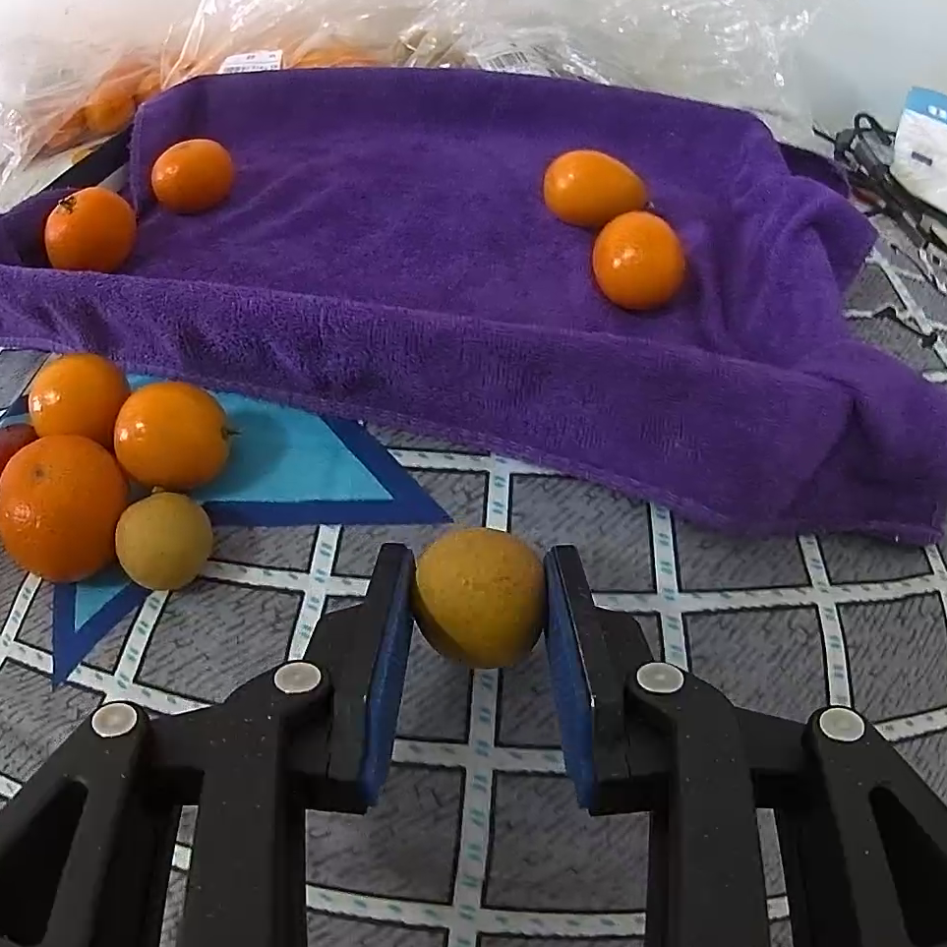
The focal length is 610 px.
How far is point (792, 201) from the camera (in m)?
0.20
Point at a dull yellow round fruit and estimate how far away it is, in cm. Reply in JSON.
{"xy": [479, 580], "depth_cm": 10.6}
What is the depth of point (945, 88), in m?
0.36
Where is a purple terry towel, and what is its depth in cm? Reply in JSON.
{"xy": [386, 269], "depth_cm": 21.5}
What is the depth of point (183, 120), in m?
0.29
